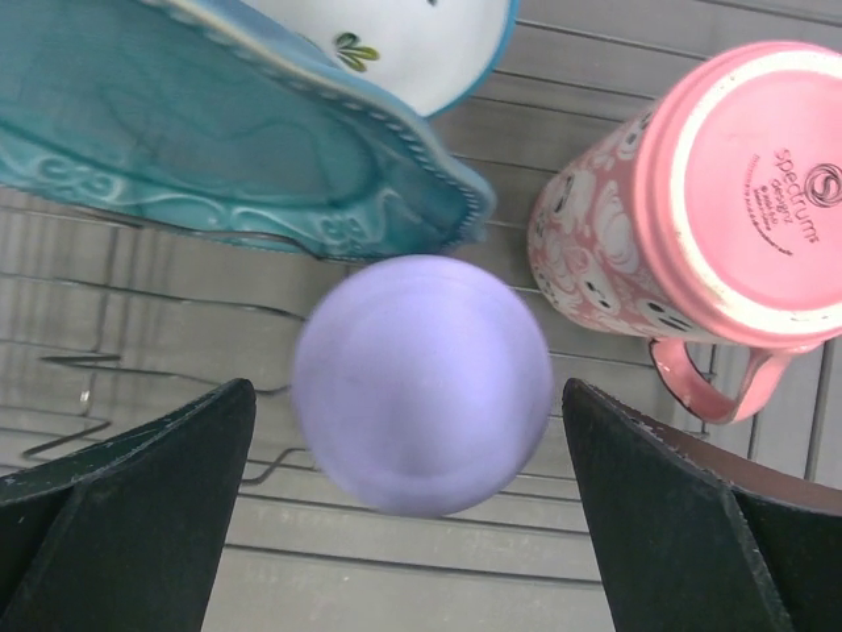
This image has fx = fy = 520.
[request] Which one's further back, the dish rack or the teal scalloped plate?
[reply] The dish rack
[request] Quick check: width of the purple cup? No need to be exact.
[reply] 6 cm
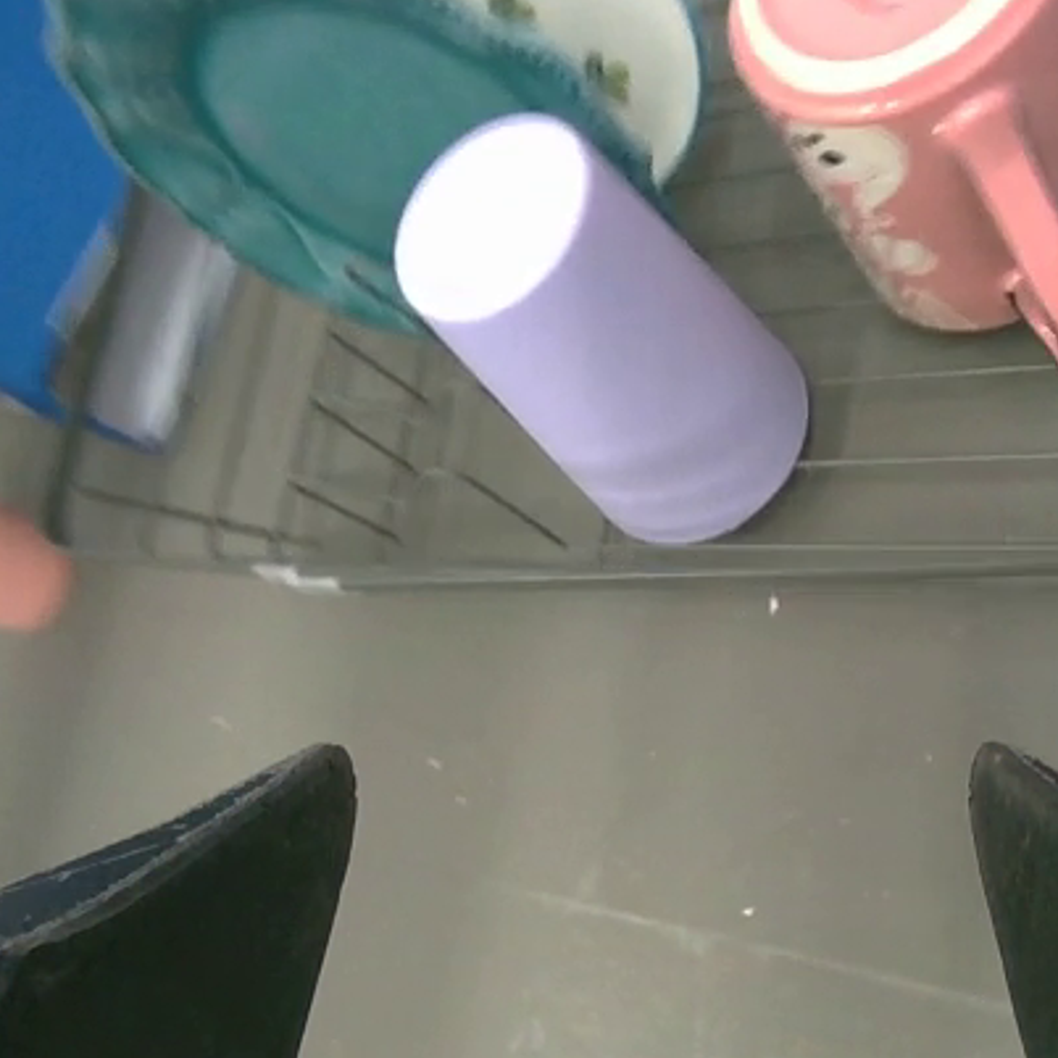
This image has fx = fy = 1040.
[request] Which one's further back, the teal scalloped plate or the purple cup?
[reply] The teal scalloped plate
